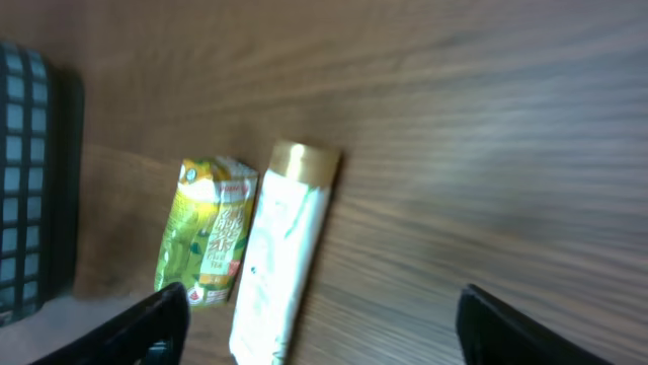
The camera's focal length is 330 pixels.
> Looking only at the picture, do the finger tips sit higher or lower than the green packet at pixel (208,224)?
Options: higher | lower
lower
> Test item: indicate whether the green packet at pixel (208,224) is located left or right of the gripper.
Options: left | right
left
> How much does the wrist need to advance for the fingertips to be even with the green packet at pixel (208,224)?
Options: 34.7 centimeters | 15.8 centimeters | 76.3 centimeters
15.8 centimeters
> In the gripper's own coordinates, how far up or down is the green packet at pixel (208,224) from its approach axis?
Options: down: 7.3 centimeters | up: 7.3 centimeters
down: 7.3 centimeters
